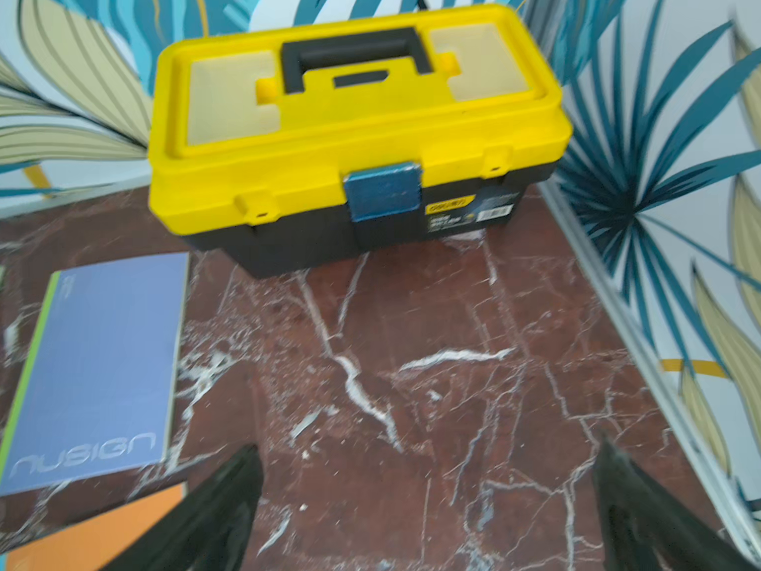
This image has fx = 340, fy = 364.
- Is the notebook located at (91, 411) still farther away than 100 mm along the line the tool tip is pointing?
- yep
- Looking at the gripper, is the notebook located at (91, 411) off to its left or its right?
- left
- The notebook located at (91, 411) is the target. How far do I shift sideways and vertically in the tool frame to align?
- 337 mm to the left; 180 mm down
